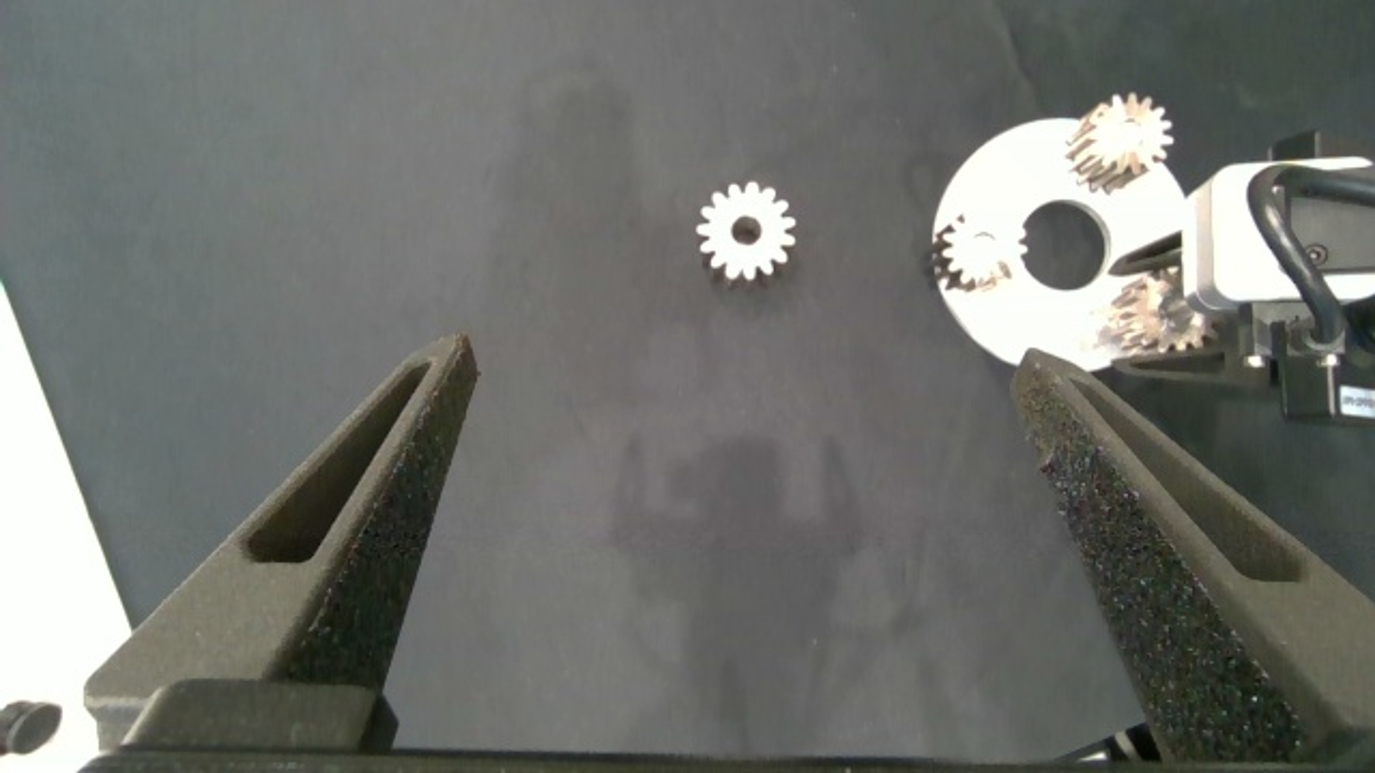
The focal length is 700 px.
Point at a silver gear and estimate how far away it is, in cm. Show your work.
Position in the image: (746, 226)
Edges: (745, 187), (745, 280)
Span in the image = 280 − 187 = 93 px
True span ≈ 5.1 cm
Depth = focal length × true span ÷ span in the image = 700 × 5.1 ÷ 93 = 38.4 cm
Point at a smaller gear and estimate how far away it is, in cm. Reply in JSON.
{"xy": [980, 245], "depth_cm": 35.9}
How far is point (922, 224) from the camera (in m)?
0.389
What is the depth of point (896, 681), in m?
0.378
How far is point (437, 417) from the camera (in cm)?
10.5
